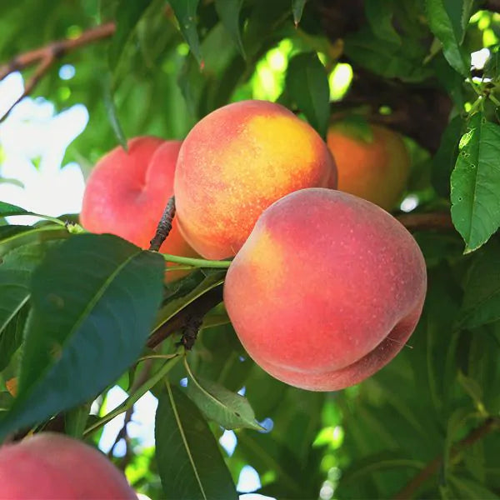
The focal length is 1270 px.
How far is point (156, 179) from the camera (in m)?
0.616
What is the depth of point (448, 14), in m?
0.503
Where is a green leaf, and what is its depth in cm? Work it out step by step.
Location: (188, 452)
Edges: (167, 384), (207, 499)
Apparent size = √((207 − 167)² + (499 − 384)²) = 122 px
Real size ≈ 4.8 cm
Distance = focal length × real size / apparent size = 1270 × 4.8 / 122 = 50.0 cm
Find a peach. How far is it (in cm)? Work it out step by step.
Location: (326, 290)
Edges: (264, 368), (386, 212)
Apparent size = √((386 − 264)² + (368 − 212)²) = 198 px
Real size ≈ 7.0 cm
Distance = focal length × real size / apparent size = 1270 × 7.0 / 198 = 44.9 cm
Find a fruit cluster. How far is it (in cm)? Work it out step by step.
Location: (281, 233)
Edges: (136, 138), (416, 323)
Apparent size = √((416 − 136)² + (323 − 138)²) = 336 px
Real size ≈ 12.6 cm
Distance = focal length × real size / apparent size = 1270 × 12.6 / 336 = 47.6 cm
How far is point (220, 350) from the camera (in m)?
0.654
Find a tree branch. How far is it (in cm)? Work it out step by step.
Location: (453, 454)
Edges: (394, 498), (497, 418)
Apparent size = √((497 − 394)² + (498 − 418)²) = 130 px
Real size ≈ 6.7 cm
Distance = focal length × real size / apparent size = 1270 × 6.7 / 130 = 65.5 cm
